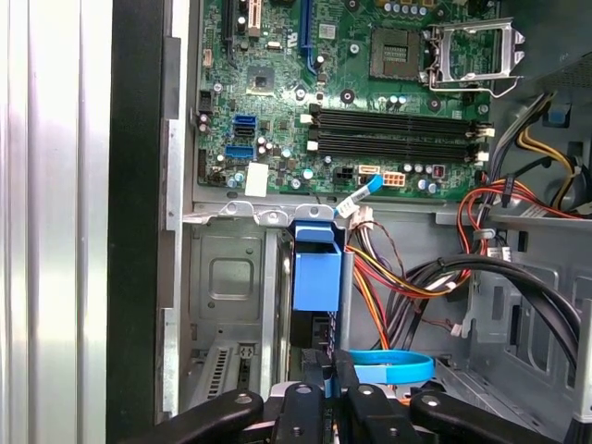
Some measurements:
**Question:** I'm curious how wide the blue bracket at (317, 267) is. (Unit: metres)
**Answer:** 0.021 metres

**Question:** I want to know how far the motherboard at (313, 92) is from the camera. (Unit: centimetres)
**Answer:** 29.9 centimetres

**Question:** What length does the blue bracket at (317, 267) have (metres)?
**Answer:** 0.040 metres

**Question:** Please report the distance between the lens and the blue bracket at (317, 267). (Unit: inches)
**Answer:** 6.5 inches

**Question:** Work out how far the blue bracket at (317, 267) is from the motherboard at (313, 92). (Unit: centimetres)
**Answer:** 18.6 centimetres

